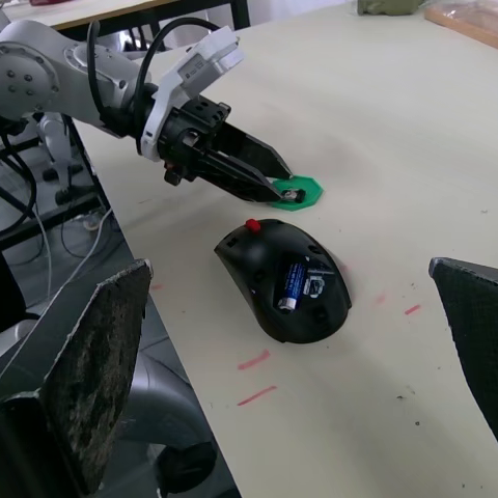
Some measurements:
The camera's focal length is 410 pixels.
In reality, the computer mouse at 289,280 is 5.9 centimeters wide.
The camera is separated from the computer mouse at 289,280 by 24.3 centimeters.
